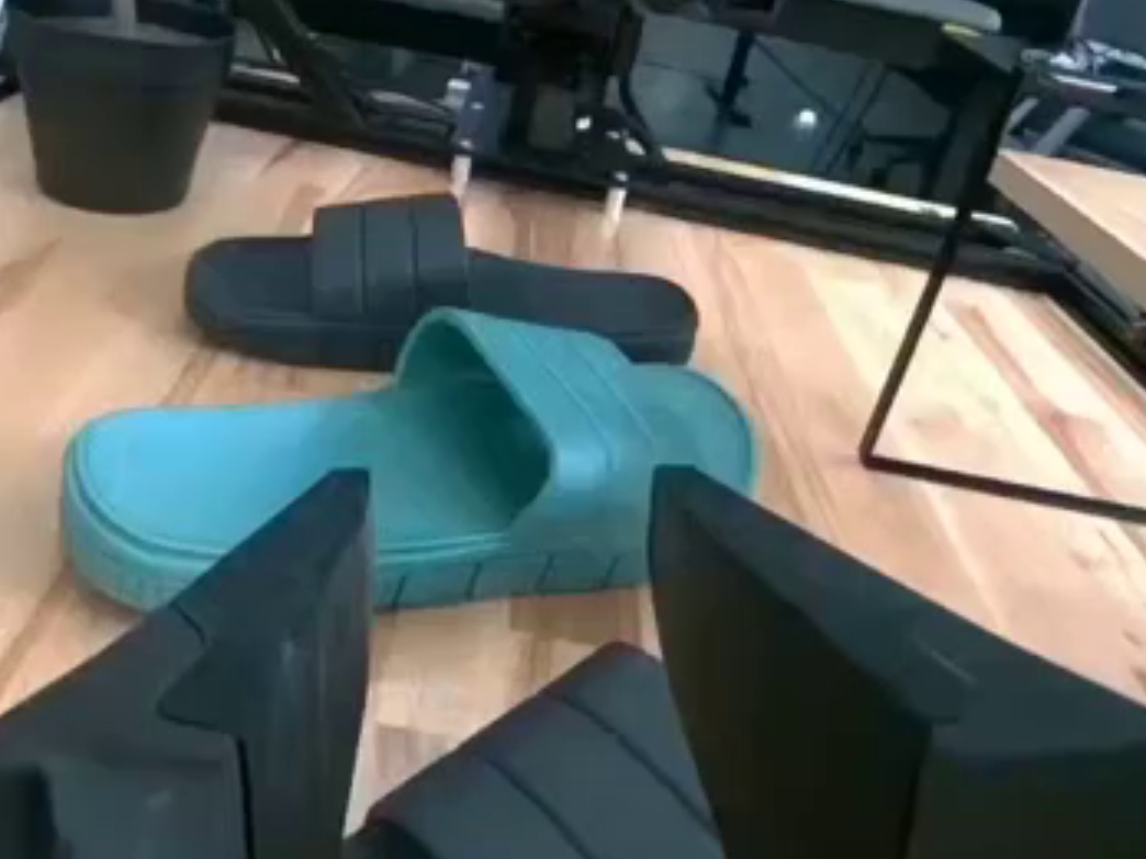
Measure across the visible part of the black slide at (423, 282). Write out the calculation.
True span ≈ 23.1 cm
Edges: (185, 290), (643, 275)
Span in pixels = √((643 − 185)² + (290 − 275)²) = 458 px
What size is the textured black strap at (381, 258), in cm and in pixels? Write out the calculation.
True span ≈ 6.6 cm
Edges: (314, 258), (465, 258)
Span in pixels = 465 − 314 = 151 px
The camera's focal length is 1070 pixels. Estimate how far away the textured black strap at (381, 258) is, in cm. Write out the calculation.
Depth = focal length × true span ÷ span in pixels = 1070 × 6.6 ÷ 151 = 46.8 cm
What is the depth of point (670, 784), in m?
0.223
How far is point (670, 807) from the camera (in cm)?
22.0
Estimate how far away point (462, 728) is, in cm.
29.9
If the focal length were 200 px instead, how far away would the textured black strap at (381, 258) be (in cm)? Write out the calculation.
Depth = focal length × true span ÷ span in pixels = 200 × 6.6 ÷ 151 = 8.7 cm
